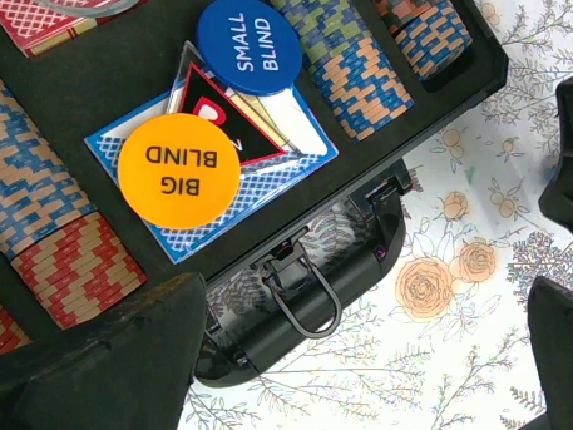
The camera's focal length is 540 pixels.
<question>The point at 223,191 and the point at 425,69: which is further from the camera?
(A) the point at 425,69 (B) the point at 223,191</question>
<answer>A</answer>
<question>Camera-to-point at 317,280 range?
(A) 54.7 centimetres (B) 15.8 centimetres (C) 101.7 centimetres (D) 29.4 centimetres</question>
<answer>D</answer>
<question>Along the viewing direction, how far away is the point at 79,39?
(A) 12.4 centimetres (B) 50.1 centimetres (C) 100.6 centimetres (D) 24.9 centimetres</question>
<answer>D</answer>
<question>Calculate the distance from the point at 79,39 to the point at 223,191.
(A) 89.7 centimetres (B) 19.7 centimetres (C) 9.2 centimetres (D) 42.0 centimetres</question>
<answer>C</answer>
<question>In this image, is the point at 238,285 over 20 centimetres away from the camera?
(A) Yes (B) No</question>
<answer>A</answer>
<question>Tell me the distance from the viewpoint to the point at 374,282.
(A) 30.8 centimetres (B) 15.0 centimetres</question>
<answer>A</answer>
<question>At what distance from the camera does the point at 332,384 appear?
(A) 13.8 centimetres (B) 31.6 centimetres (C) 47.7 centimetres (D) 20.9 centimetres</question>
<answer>B</answer>
